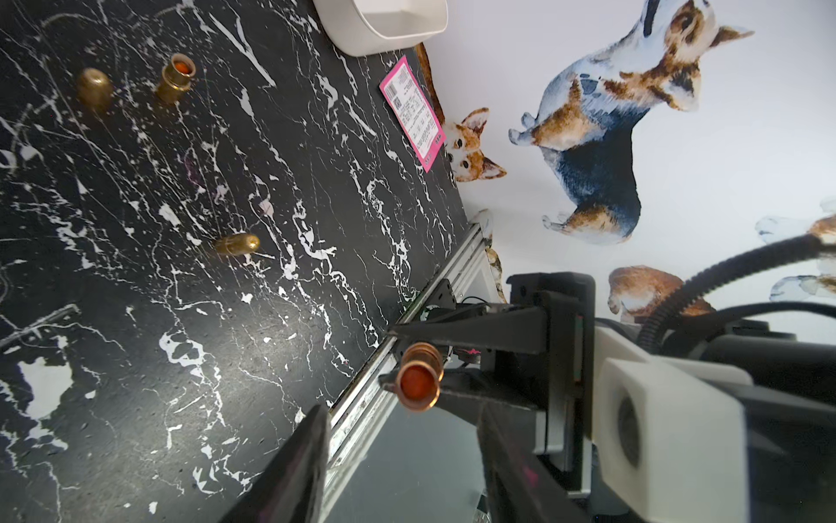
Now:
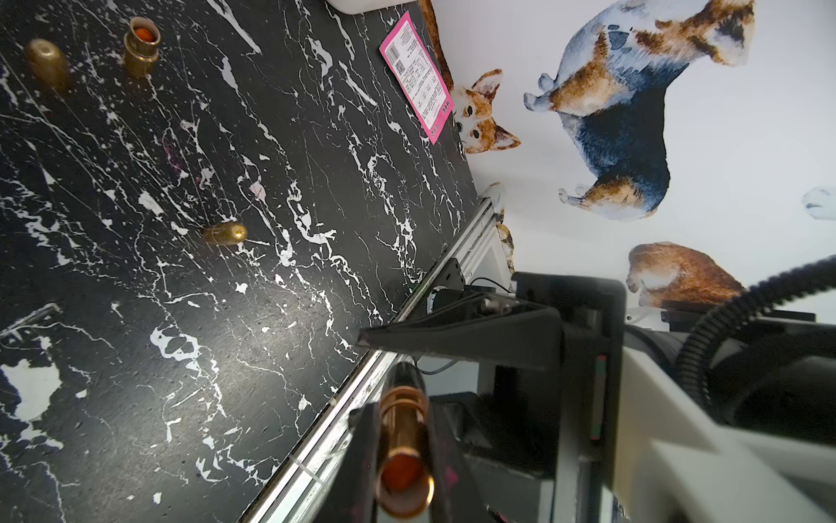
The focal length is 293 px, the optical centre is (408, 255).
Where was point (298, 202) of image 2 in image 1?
[303, 219]
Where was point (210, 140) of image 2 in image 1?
[227, 160]
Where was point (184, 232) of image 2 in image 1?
[198, 242]
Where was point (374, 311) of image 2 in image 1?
[369, 327]
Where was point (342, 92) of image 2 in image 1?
[345, 123]
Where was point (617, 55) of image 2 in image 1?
[589, 99]
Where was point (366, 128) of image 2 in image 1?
[366, 155]
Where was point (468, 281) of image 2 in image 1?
[459, 300]
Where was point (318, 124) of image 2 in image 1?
[323, 150]
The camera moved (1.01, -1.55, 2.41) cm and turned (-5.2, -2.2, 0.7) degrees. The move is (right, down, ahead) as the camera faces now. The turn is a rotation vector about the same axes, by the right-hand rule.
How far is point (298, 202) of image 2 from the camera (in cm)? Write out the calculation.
Match in image 1: (303, 219)
Lens distortion: small
Without the rotation = (303, 219) rotated by (5.2, 2.2, -0.7) degrees = (313, 194)
Parallax in x = 313 − 298 = 15 px
Pixels from centre = 313 − 408 = -95 px
Depth = (focal length × move right − pixels from centre × move ahead) ÷ parallax = (293 × 1.01 − (-95) × 2.41) ÷ 15 = (295.93 − (-228.95)) ÷ 15 = 524.88 ÷ 15 = 35.0 cm
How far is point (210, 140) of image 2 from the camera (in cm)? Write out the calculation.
Match in image 1: (227, 160)
Lens distortion: small
Without the rotation = (227, 160) rotated by (5.2, 2.2, -0.7) degrees = (235, 134)
Parallax in x = 235 − 210 = 25 px
Pixels from centre = 235 − 408 = -173 px
Depth = (focal length × move right − pixels from centre × move ahead) ÷ parallax = (293 × 1.01 − (-173) × 2.41) ÷ 25 = (295.93 − (-416.93)) ÷ 25 = 712.86 ÷ 25 = 28.5 cm
